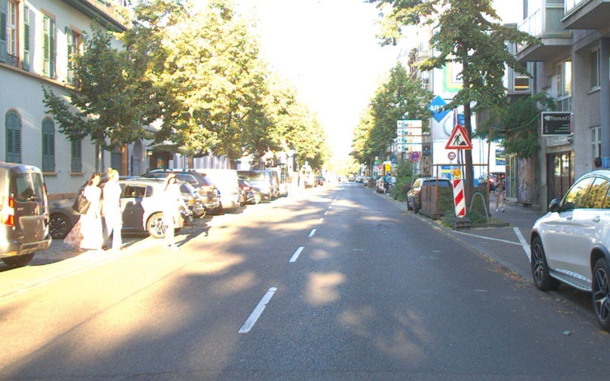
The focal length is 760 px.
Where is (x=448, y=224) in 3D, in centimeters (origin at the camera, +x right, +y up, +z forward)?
(434, -100, 2291)

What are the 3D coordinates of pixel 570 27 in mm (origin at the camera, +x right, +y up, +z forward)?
(8033, 4708, 22367)

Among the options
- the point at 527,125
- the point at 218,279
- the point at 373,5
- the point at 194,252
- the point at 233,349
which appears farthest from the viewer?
the point at 527,125

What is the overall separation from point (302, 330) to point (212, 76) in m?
25.9

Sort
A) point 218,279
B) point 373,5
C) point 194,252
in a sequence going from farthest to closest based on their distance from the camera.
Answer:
point 373,5 > point 194,252 > point 218,279

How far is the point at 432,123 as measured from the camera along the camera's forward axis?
6848cm

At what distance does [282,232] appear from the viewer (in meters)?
21.7

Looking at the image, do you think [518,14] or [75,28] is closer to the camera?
[518,14]

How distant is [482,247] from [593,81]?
11641 mm

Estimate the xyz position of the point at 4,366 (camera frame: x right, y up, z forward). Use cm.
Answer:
(-256, -143, 678)

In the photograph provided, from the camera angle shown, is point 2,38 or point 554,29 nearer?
point 554,29

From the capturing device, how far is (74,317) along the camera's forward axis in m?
9.06

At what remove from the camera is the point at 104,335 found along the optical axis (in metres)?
7.83

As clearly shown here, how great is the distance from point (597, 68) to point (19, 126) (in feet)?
68.2

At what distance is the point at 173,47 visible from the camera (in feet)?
120

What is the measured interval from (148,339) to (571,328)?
428 cm

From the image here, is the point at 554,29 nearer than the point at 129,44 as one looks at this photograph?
Yes

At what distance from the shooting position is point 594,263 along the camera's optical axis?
8.11m

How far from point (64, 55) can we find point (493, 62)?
19371 mm

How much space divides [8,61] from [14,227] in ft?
56.2

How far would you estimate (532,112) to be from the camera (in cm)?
2913

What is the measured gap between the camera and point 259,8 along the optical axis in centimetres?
3621

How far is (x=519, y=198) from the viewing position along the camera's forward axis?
3375cm
